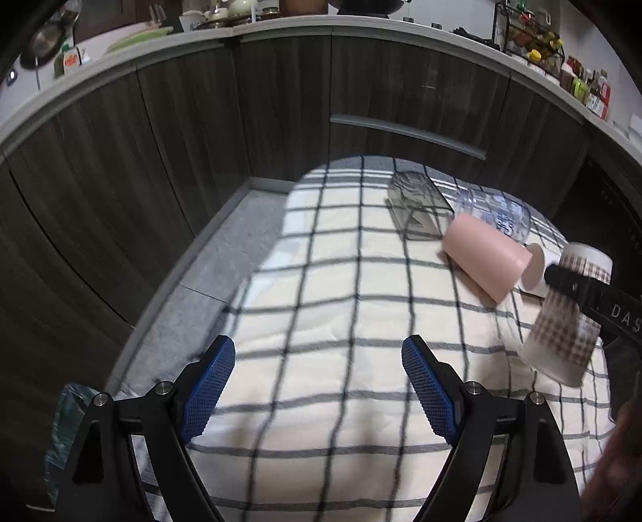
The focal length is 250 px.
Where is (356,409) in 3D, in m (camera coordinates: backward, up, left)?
(-0.185, -0.116, -0.033)

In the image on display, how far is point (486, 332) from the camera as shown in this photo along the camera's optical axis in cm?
22.5

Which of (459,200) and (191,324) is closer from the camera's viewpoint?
(459,200)

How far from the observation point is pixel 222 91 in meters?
0.68

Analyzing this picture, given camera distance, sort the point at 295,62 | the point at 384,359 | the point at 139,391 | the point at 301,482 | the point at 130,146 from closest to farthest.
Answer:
1. the point at 301,482
2. the point at 384,359
3. the point at 130,146
4. the point at 139,391
5. the point at 295,62

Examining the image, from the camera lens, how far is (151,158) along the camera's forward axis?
0.53 m

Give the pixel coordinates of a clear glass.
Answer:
[417, 200]

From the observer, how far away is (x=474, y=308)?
0.804 ft

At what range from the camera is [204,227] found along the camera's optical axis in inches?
35.03

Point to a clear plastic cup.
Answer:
(501, 213)

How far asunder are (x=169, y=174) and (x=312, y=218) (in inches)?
23.08

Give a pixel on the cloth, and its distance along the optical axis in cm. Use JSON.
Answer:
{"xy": [321, 301], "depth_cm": 25.1}

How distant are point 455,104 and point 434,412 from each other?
0.90 metres

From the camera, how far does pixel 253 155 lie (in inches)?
39.71

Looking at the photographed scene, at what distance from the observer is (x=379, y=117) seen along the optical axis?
728mm

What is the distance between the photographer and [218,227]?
99.8 centimetres

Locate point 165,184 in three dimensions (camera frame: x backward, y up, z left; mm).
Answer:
(-620, 269, 471)

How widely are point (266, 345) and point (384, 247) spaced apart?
18.1 centimetres

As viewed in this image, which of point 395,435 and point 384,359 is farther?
point 384,359

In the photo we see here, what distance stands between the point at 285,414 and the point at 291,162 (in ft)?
3.30

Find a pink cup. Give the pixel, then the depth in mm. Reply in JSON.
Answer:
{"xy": [481, 257], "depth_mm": 232}
